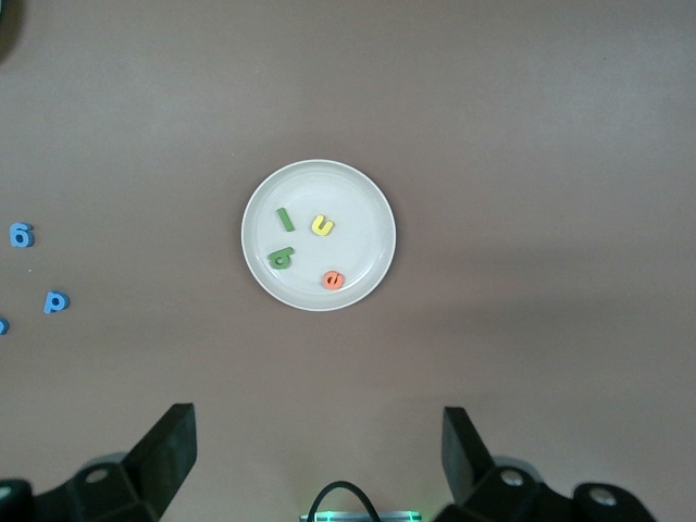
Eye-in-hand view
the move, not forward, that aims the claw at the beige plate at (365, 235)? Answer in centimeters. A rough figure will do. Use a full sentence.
The alignment correction needed for the beige plate at (365, 235) in the gripper frame is 3 centimeters to the right and 5 centimeters up.

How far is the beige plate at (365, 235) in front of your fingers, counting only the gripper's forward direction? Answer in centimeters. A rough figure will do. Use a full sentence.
The approach depth from the fingertips to the beige plate at (365, 235) is about 41 centimeters.

